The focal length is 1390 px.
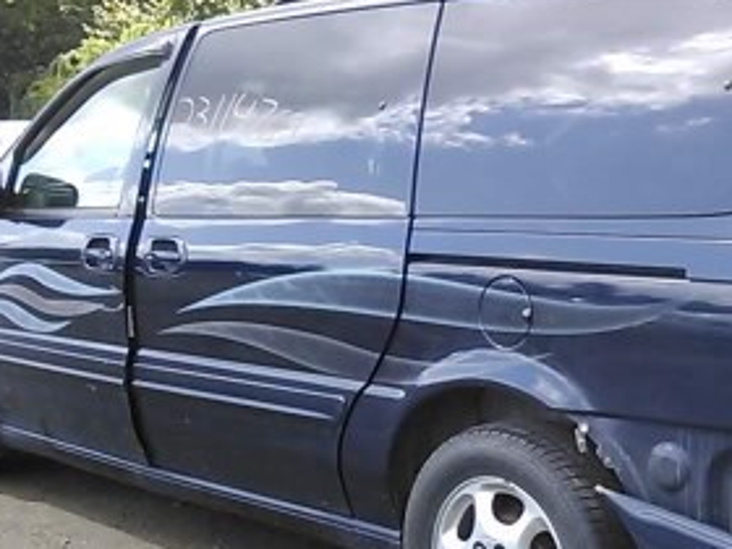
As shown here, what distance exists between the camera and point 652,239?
10.8 ft

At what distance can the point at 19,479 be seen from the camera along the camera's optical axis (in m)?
6.25

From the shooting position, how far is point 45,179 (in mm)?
5532

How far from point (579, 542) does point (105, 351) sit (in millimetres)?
2217

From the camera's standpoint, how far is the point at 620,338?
10.9 ft

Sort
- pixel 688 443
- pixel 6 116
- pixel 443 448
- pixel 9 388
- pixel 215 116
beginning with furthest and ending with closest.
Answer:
pixel 6 116, pixel 9 388, pixel 215 116, pixel 443 448, pixel 688 443

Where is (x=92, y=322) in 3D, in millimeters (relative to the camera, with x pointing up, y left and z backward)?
(-178, 968, -5097)

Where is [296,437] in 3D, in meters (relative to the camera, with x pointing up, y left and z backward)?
(-0.50, 0.21, -4.27)

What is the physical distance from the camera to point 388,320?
3.94 meters

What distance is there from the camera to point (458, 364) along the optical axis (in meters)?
3.71

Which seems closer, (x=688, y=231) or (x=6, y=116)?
(x=688, y=231)

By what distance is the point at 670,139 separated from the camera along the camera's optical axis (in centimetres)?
335

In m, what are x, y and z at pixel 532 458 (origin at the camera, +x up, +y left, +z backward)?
(-0.47, -0.43, -3.52)

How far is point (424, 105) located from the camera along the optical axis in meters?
4.01

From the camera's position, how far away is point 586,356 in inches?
134

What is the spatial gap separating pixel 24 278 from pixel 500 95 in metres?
2.41

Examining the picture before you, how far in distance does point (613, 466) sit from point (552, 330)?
0.38 meters

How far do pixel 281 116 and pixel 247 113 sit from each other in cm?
17

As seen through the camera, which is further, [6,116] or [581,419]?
[6,116]

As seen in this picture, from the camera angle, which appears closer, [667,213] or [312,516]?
[667,213]

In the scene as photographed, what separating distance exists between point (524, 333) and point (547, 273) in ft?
0.57

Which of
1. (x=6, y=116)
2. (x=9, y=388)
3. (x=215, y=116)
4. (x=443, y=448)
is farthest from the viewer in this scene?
(x=6, y=116)

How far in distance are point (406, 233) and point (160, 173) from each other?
127 cm
